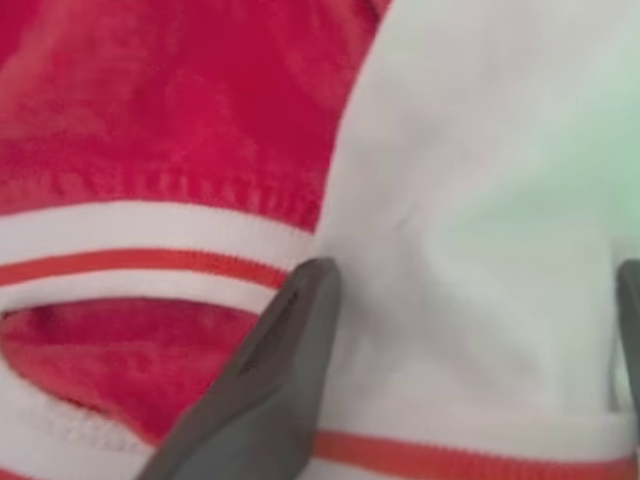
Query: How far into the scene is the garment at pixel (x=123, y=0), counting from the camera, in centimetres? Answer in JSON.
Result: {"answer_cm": 10.6}
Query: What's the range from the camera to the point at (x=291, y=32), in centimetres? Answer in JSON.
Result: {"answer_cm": 10.8}
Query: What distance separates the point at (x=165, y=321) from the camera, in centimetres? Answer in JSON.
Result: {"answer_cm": 11.9}
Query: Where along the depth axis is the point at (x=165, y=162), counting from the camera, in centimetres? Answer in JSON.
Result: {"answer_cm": 11.1}
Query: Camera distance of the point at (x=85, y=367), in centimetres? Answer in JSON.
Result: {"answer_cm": 11.8}
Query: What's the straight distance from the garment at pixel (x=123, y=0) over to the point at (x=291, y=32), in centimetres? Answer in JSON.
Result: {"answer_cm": 2.4}
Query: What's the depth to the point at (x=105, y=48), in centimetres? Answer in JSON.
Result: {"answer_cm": 10.7}
